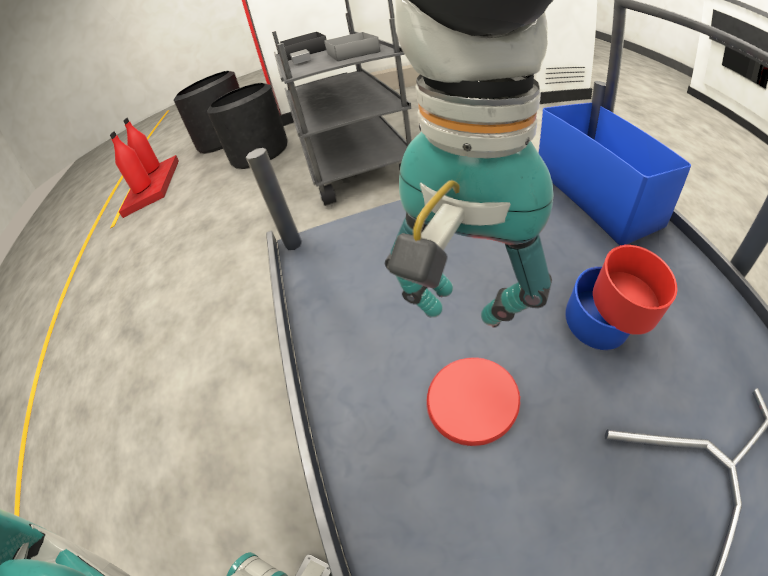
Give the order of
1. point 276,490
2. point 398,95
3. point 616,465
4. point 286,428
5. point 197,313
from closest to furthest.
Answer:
point 616,465 < point 276,490 < point 286,428 < point 197,313 < point 398,95

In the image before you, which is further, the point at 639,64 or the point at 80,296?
the point at 639,64

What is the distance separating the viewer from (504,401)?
363mm

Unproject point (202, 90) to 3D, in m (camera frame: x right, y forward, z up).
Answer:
(-1.666, 2.582, 1.813)

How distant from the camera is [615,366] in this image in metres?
0.370

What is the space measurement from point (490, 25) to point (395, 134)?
2303mm

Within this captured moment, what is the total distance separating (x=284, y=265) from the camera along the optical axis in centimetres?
57.4

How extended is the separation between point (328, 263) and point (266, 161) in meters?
0.189

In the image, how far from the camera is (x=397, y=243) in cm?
14.5

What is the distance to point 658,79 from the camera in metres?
3.427

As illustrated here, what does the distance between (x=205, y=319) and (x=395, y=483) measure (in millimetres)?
1588

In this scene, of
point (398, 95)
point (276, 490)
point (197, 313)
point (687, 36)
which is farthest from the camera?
point (687, 36)

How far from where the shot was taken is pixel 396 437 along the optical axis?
1.203 feet

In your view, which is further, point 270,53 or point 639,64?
point 639,64

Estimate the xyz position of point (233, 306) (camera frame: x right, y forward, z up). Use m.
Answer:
(-0.754, 1.655, -0.093)

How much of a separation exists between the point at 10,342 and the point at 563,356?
3812 mm

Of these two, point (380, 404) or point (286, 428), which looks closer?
point (380, 404)

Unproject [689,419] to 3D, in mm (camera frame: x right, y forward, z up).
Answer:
(379, 299, -163)

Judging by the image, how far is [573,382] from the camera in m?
0.370

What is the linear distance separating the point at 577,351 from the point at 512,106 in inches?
14.40

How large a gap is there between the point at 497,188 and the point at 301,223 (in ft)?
6.397

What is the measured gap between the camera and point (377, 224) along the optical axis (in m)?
0.606

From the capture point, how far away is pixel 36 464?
111.4 centimetres
